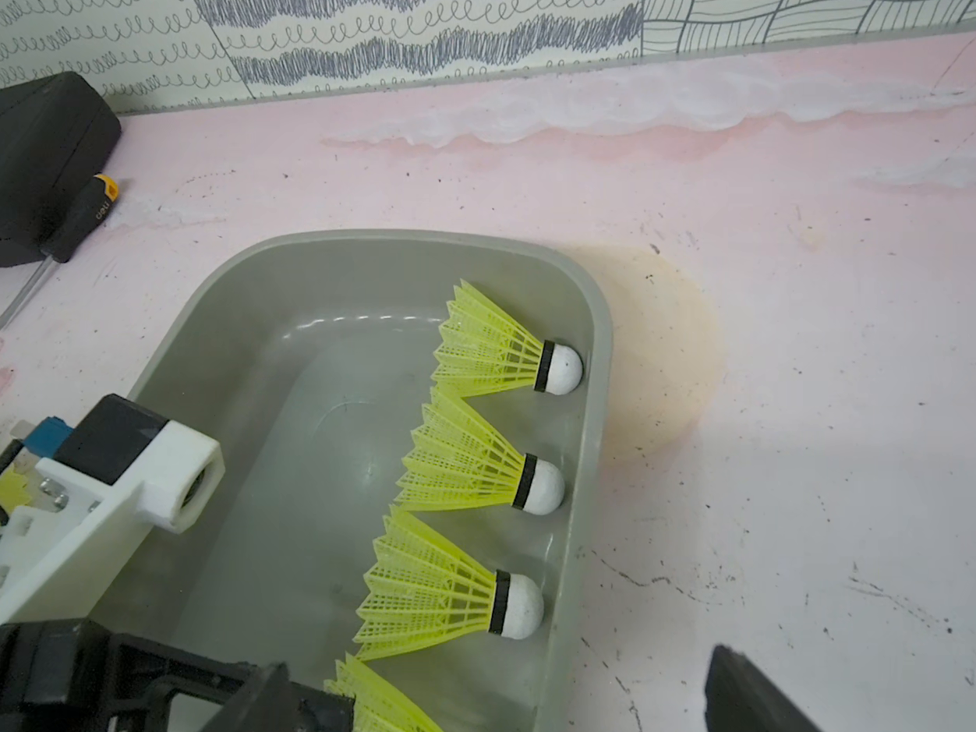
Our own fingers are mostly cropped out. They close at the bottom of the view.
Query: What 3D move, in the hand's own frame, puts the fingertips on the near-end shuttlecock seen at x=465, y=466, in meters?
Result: 0.017 left, then 0.053 down, then 0.144 forward
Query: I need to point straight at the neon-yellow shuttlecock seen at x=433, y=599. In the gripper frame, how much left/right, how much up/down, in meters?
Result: 0.028 left, then 0.084 down
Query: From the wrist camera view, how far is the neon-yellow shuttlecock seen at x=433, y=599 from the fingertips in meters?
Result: 0.131
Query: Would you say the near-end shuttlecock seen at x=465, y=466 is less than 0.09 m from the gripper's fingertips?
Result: no
